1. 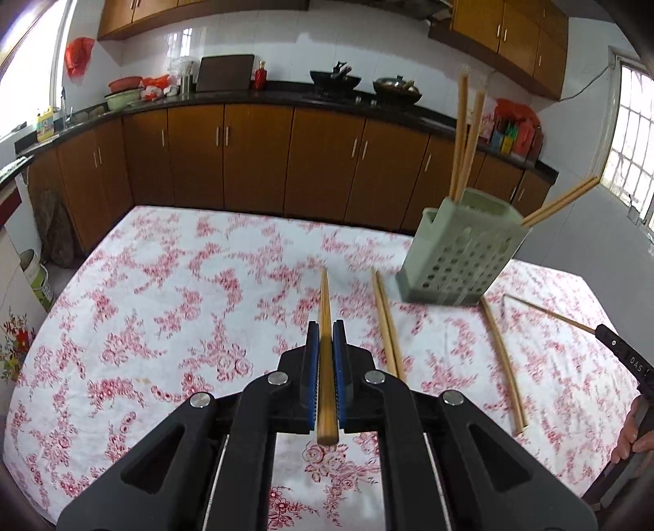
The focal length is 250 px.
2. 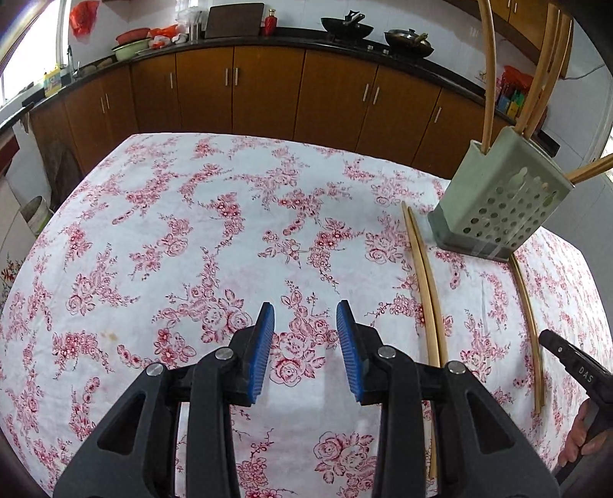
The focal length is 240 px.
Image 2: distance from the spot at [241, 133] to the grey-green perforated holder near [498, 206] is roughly 142.5 centimetres
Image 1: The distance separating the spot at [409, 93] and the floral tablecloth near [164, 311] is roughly 160.0 centimetres.
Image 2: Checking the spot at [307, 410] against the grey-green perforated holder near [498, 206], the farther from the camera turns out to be the grey-green perforated holder near [498, 206].
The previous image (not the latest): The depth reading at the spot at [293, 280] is 30.3 centimetres.
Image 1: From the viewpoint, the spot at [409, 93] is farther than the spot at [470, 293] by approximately 89.2 centimetres.
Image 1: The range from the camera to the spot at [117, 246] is 28.2 centimetres.
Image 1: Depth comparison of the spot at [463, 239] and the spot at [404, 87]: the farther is the spot at [404, 87].
